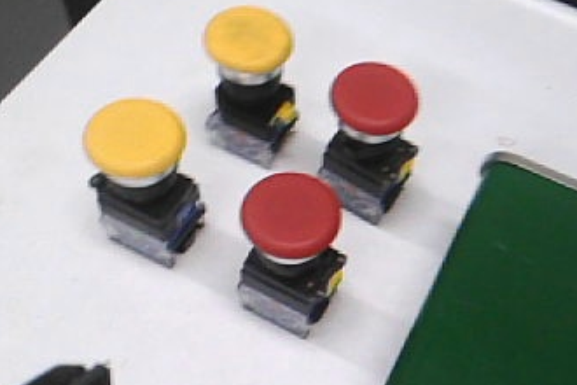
Looking at the frame, which way is the yellow button at (249,39) from the red button at (292,212), up or down?
Up
Estimate the width of the red button at (292,212): is it above 2 centimetres? Write 1 for yes and 0 for no.
1
In this gripper camera view, is the yellow button at (249,39) too wide to fit between fingers that open to 2 centimetres? Write 1 for yes and 0 for no.
1
